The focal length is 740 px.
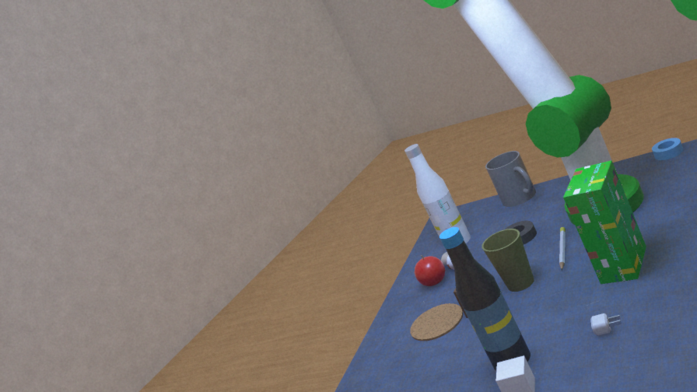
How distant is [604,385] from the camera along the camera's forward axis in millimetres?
980

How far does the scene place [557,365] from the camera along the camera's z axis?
1.062 metres

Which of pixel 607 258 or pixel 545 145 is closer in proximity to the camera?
pixel 607 258

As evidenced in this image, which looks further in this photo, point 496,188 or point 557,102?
point 496,188

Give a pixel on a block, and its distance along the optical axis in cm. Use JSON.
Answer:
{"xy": [515, 376], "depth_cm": 101.7}

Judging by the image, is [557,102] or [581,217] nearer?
[581,217]

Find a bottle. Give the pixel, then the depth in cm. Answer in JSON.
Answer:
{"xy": [435, 195], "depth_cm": 151.1}

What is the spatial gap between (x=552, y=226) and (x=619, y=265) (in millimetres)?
286

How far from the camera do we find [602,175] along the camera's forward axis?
1.141 meters

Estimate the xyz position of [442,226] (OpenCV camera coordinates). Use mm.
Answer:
(194, 63, 1536)

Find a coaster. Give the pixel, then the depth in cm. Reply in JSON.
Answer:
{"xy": [436, 322], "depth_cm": 131.5}

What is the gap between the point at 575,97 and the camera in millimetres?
1294

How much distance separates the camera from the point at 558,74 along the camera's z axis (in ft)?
4.274

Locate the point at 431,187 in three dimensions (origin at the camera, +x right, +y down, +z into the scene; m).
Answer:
(0.168, -0.017, 1.507)

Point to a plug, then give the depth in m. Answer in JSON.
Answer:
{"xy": [604, 323], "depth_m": 1.063}

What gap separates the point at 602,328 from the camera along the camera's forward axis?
106.4 cm

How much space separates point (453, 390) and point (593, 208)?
34.8 centimetres

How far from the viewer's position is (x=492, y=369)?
1126 millimetres

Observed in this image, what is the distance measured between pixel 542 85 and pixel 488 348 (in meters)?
0.484

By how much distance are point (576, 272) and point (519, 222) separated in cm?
23.9

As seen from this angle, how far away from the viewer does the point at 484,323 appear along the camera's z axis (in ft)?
3.515
